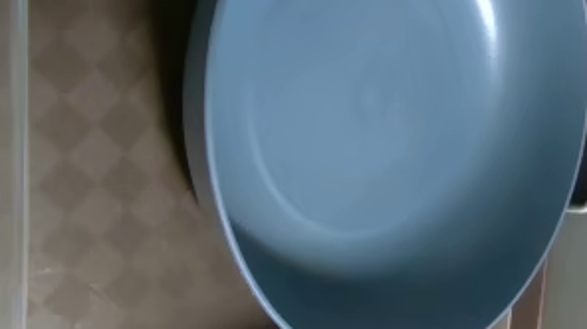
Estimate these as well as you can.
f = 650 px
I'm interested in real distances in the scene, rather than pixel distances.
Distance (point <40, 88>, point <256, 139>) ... 73 millimetres
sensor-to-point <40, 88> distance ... 201 millimetres
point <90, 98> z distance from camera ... 210 millimetres
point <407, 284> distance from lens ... 278 millimetres
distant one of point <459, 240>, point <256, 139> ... point <459, 240>
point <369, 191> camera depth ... 280 millimetres
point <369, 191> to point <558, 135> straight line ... 97 millimetres
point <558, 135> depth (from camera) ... 294 millimetres
